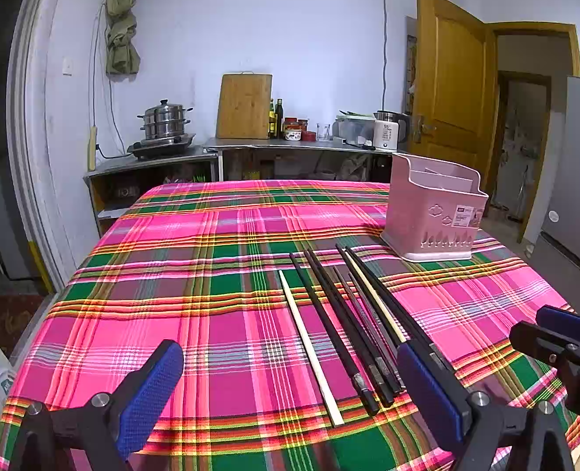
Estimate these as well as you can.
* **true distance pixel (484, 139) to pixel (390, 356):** 216.4 cm
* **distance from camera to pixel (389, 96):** 170.8 cm
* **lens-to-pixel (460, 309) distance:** 26.4 cm
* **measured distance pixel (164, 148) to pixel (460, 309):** 135.4 cm
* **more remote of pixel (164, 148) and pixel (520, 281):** pixel (164, 148)
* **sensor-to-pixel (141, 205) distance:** 53.8 cm
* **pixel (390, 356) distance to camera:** 20.6 cm
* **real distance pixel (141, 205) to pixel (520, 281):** 75.2 cm
